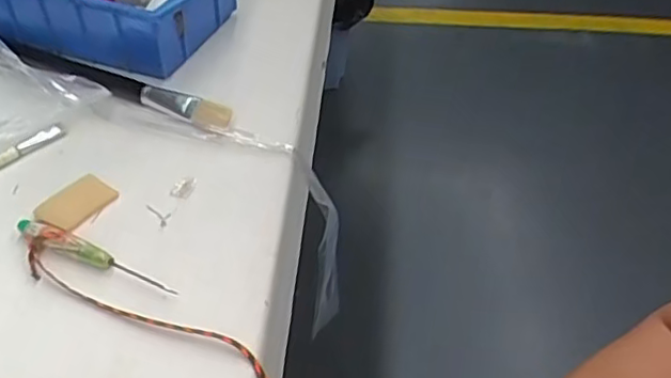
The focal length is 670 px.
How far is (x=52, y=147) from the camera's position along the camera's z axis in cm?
48.2

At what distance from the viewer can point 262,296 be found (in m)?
0.385

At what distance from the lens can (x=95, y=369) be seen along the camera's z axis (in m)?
0.349

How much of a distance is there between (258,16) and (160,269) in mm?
314

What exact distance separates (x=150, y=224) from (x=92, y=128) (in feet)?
0.375

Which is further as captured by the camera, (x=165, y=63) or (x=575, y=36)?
(x=575, y=36)

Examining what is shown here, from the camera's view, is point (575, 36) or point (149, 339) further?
point (575, 36)

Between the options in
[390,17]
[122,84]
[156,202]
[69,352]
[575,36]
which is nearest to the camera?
[69,352]

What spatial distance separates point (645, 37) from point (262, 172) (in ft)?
7.921

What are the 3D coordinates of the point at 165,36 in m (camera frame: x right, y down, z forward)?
(-0.132, -0.118, 0.517)

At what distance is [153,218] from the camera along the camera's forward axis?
43.0 centimetres

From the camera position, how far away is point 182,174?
457 mm

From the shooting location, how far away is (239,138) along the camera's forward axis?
0.475 meters

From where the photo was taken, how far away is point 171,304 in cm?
37.5

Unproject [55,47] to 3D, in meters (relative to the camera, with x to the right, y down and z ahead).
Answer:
(-0.242, -0.122, 0.575)

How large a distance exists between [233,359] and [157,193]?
142 mm

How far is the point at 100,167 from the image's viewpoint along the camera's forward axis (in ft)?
1.532

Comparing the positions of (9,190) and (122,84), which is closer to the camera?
(9,190)

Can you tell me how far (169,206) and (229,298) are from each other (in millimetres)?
90

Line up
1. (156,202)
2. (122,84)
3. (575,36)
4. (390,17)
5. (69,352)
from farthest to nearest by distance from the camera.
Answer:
(575,36) > (390,17) > (122,84) > (156,202) > (69,352)

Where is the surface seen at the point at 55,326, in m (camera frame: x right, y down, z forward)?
(-0.156, 0.077, 0.372)

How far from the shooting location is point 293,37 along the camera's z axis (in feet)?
2.116

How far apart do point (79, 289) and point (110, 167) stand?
107 millimetres
